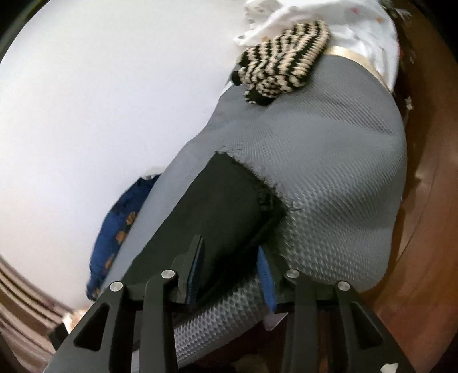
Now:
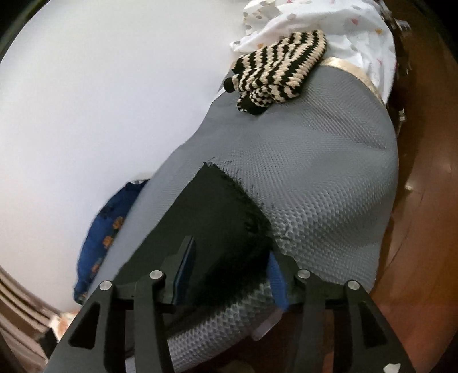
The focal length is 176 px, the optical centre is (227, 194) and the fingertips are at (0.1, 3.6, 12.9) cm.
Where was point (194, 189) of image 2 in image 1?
[206, 177]
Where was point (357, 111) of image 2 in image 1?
[363, 97]
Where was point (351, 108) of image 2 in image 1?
[357, 95]
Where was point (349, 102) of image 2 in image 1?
[355, 89]
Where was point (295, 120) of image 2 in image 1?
[303, 109]
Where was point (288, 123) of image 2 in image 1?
[296, 111]
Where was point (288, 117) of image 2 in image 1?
[296, 106]
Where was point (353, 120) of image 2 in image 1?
[360, 106]
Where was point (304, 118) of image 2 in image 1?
[311, 106]
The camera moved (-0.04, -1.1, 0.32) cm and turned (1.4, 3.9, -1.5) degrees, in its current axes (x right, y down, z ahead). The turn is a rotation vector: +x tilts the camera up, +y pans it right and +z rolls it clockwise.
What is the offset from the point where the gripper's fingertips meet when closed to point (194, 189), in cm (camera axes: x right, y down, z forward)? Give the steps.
Same point in image 1: (206, 177)
Lens distortion: small
With the camera's turn undone = (206, 177) rotated by (-1.4, -3.9, 1.5) degrees = (194, 180)
Disparity in y = 180 − 189 = -9 px, too small to triangulate
Depth by eye ≈ 22.2 cm
Right of the camera = (x − centre x) × depth / focal length = (194 − 227) × 22.2 / 176 = -4.2 cm
Down from the camera = (y − centre y) × depth / focal length = (189 − 194) × 22.2 / 176 = -0.6 cm
From the fingertips = (right, down, depth) − fingertips = (-4.2, -0.6, 22.2) − (0.1, 3.6, 12.9) = (-4.3, -4.2, 9.3) cm
Is that point where the fingertips would close? no
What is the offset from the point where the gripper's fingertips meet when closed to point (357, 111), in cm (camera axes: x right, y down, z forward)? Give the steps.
Same point in image 1: (363, 97)
Lens distortion: too large to triangulate
Depth by eye ≈ 18.1 cm
Right of the camera ≈ 18.9 cm
Down from the camera ≈ -12.0 cm
From the fingertips = (right, down, depth) − fingertips = (18.9, -12.0, 18.1) − (0.1, 3.6, 12.9) = (18.8, -15.6, 5.2) cm
Is that point where the fingertips would close? no
